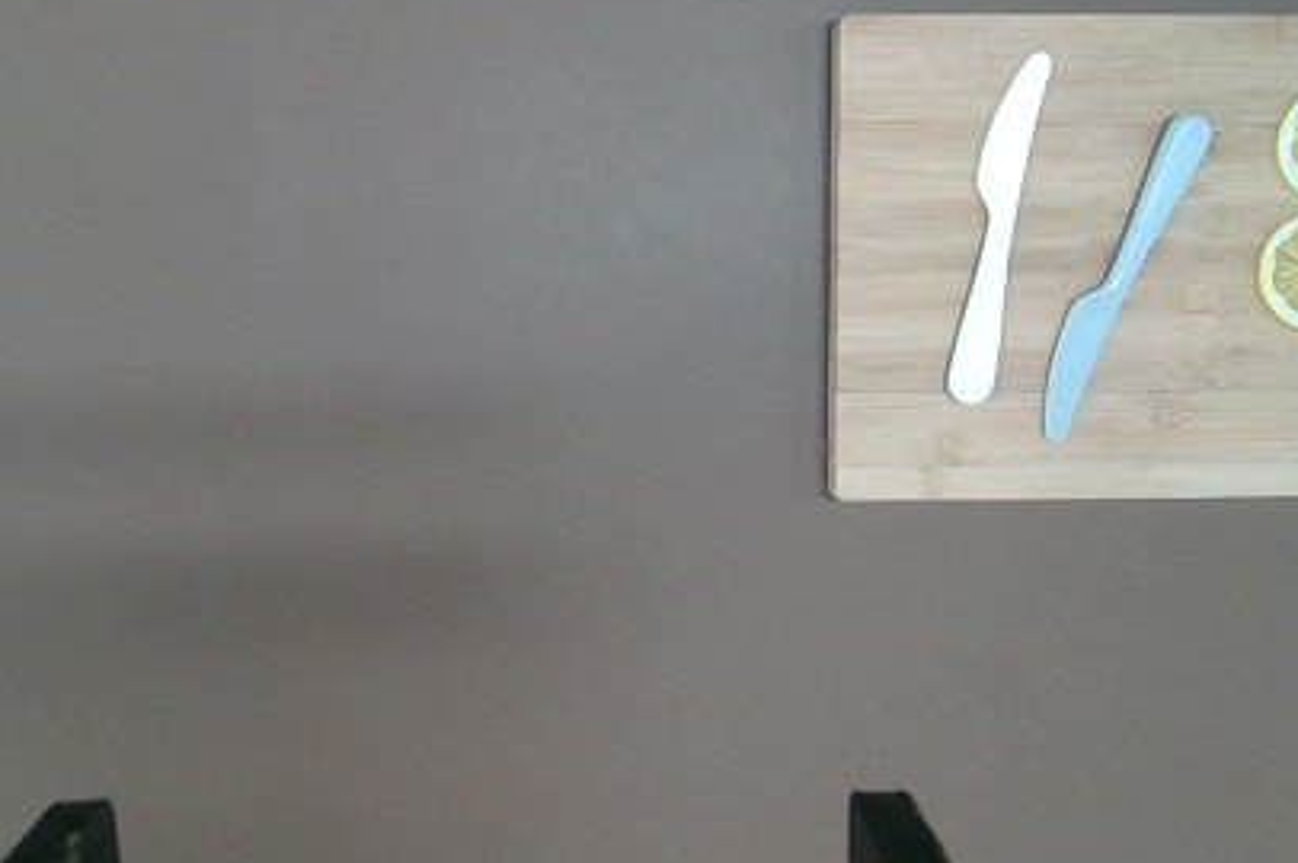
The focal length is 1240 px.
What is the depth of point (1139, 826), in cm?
64.2
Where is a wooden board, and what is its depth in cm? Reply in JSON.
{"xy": [1162, 257], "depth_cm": 60.5}
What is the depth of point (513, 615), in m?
0.630
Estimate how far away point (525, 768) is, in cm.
63.6
